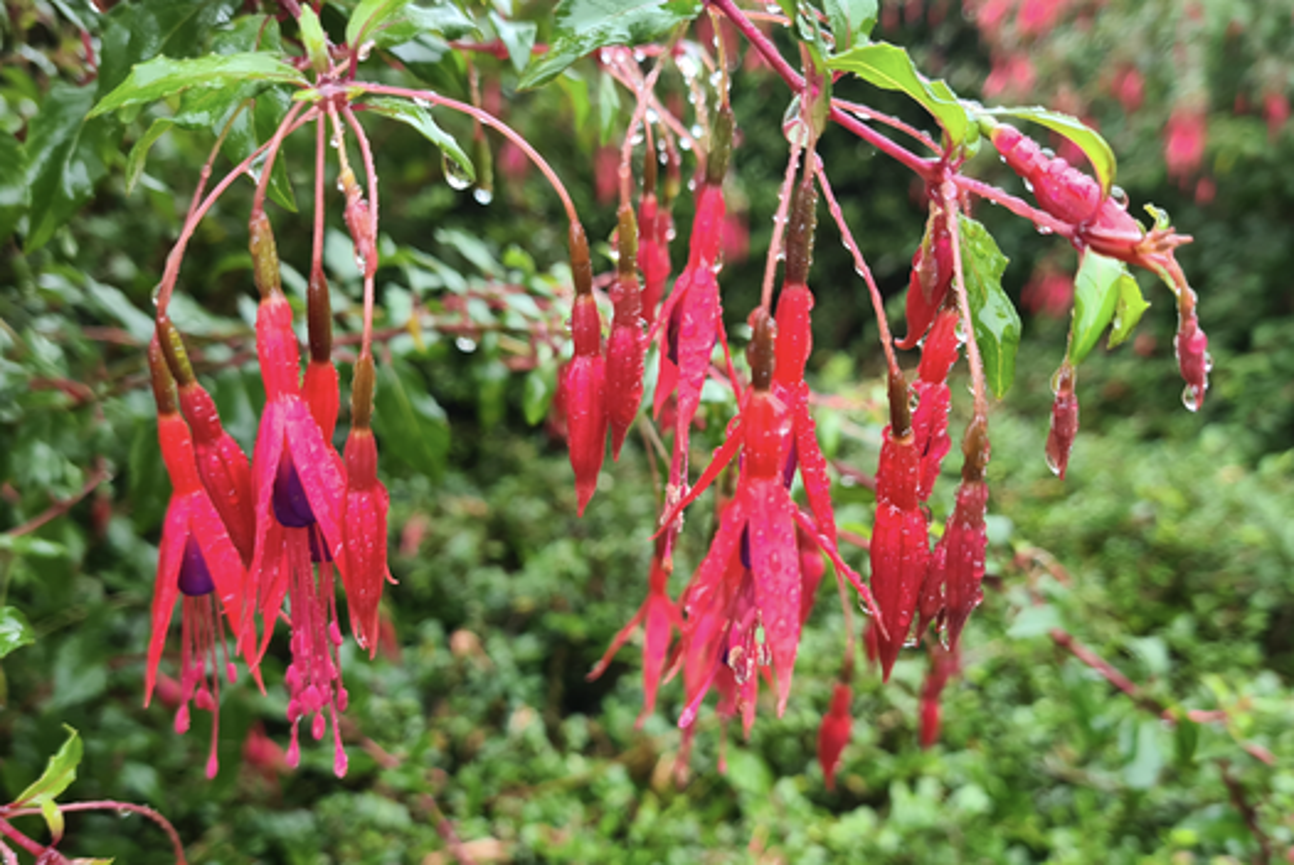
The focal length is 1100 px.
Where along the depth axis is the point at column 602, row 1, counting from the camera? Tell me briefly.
About 0.141 m from the camera.
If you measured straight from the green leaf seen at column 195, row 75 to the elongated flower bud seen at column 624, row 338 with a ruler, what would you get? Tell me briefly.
I get 0.059 m.
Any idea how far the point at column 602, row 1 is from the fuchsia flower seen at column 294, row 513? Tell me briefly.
Roughly 0.075 m in a straight line.
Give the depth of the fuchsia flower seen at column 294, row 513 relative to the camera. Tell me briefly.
Roughly 0.133 m.
